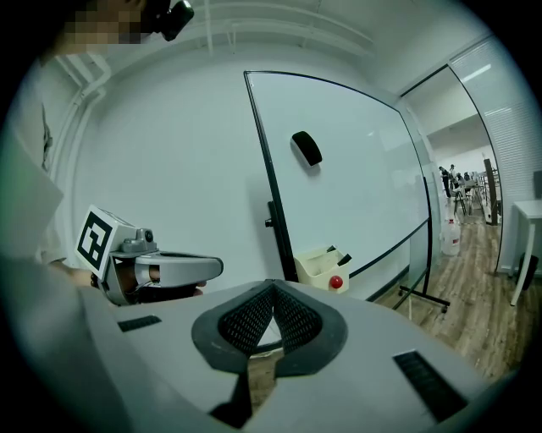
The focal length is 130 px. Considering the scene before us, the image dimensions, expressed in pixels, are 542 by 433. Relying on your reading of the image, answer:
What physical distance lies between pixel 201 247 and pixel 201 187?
0.299 meters

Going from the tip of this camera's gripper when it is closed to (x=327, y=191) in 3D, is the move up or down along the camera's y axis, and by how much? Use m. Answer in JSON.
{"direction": "up", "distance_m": 0.127}

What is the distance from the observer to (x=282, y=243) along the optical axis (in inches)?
14.03

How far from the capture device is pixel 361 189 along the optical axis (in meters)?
0.425

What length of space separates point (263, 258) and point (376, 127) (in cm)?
94.6

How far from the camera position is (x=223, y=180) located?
60.6 centimetres

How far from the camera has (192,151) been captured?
1.862 ft

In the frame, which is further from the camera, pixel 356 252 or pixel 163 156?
pixel 163 156

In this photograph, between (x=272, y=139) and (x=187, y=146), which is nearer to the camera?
(x=272, y=139)

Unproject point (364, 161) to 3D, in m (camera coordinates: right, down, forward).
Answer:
(0.380, -0.216, 0.437)

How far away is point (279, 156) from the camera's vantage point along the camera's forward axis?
36.6 centimetres

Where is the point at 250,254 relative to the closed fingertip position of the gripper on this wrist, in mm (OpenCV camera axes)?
(-113, 172, 574)

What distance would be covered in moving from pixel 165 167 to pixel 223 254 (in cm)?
55.4

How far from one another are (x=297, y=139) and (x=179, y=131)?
2.215ft

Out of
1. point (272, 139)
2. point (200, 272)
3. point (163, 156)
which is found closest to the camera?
point (200, 272)

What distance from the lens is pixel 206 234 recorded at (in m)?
0.587

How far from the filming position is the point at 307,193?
378mm

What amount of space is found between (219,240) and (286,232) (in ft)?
1.304

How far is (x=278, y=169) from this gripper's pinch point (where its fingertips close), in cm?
31.6

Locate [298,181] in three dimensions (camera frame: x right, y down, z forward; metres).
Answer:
(0.080, -0.099, 0.374)

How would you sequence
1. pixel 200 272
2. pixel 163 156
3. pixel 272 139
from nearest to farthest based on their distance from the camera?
pixel 200 272 → pixel 272 139 → pixel 163 156

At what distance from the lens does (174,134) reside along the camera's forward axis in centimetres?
54.5

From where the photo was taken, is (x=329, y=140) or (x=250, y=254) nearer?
(x=329, y=140)

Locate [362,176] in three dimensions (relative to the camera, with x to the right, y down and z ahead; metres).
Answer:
(0.357, -0.149, 0.431)

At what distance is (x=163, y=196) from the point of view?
534 millimetres

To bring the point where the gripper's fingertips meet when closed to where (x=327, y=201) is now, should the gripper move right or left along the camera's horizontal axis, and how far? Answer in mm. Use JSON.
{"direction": "right", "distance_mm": 184}

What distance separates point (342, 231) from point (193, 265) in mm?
427
